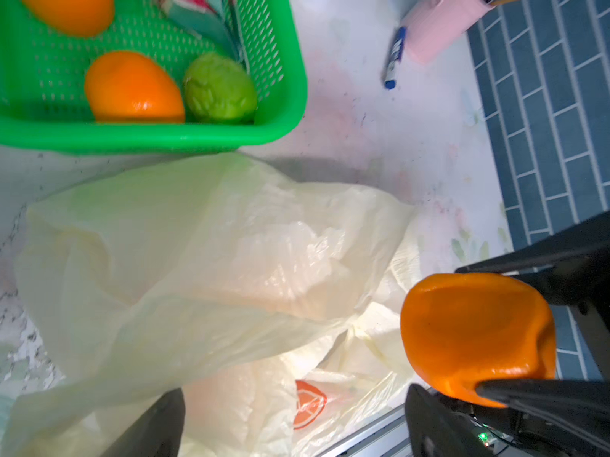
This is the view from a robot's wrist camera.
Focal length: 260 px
Q: If I want the fingers aimed exactly at the green basket at (x=11, y=67), how do I shift them without going forward (centimetres)?
A: left: 23.7, then up: 12.0
Q: What planar nudge makes the fingers point straight at the green fruit at (x=217, y=81) (centimetres)?
A: left: 6.6, then up: 11.1
Q: How far does the hand need to go straight ahead to be even with the green fruit at (x=217, y=81) (centimetres)? Just the number.
A: 21.1
Q: The yellow fruit at (x=130, y=89) — how far ahead of the fingertips along the approach axis (centimetres)? Just the number.
A: 17.4
Q: To aim at the yellow fruit at (x=130, y=89), where should the TCP go, across and up or down (centimetres)?
A: left: 12.5, then up: 10.3
Q: how far forward along the gripper's pointing direction is the green basket at (x=11, y=67) relative to the finger tips
(in centimetres) Just the number.
A: 20.4
